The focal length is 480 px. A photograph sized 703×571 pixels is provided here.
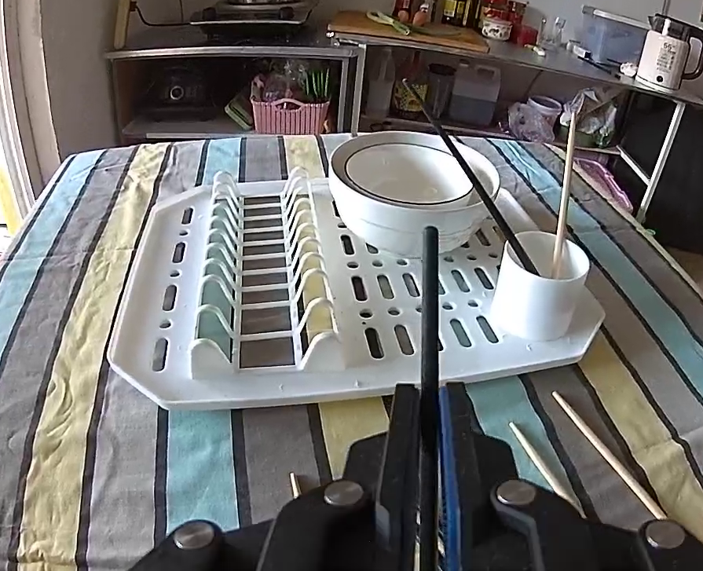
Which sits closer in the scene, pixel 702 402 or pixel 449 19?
pixel 702 402

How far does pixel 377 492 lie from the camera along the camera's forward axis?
8.2cm

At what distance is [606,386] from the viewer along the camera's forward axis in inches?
13.17

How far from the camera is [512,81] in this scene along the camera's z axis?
157.5 cm

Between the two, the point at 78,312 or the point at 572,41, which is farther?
the point at 572,41

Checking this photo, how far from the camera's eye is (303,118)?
50.70 inches

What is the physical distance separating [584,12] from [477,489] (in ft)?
5.72

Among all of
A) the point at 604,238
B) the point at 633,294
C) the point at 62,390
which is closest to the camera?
the point at 62,390

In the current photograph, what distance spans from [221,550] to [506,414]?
0.28 metres

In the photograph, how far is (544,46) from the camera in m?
1.38

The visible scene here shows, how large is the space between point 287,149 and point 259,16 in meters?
0.79

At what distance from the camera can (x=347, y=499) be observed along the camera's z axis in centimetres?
7.8

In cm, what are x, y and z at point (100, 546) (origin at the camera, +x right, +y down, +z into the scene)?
(-15.2, 14.9, 22.4)

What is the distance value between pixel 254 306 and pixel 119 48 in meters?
1.19

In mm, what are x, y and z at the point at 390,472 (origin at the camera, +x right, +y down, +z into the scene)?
(7, 35, 86)

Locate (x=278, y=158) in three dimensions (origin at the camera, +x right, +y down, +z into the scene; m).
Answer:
(-0.095, -0.158, 0.590)

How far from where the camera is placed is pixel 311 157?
1.957 ft

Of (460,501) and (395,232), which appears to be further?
(395,232)

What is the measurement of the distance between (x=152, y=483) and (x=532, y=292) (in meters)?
0.29

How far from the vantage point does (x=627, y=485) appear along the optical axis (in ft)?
0.87

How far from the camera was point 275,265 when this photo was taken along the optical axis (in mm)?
421

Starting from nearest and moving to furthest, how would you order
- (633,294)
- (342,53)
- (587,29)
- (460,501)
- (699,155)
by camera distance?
(460,501) < (633,294) < (342,53) < (587,29) < (699,155)

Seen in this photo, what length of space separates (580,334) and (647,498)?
14.5 centimetres
